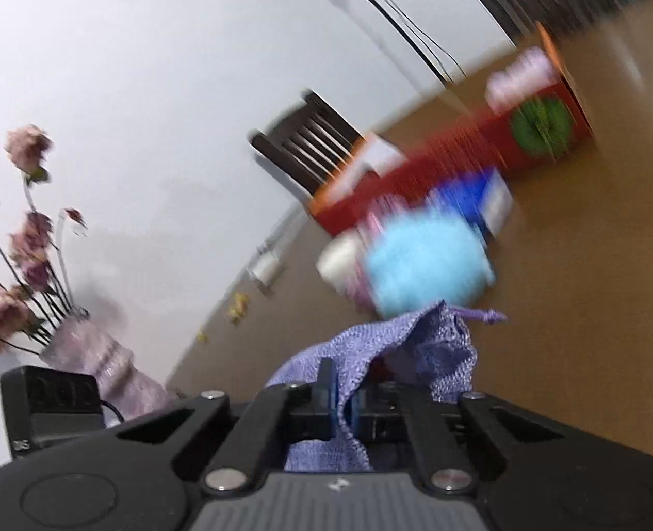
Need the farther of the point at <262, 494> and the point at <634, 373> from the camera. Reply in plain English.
The more distant is the point at <634, 373>.
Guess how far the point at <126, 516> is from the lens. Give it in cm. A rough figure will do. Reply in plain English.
I'd say 4cm.
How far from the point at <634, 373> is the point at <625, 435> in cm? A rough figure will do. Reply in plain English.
~3cm
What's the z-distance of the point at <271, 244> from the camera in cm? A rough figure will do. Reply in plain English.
Looks like 93cm.
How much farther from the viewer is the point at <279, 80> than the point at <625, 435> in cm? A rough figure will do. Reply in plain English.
114cm farther.
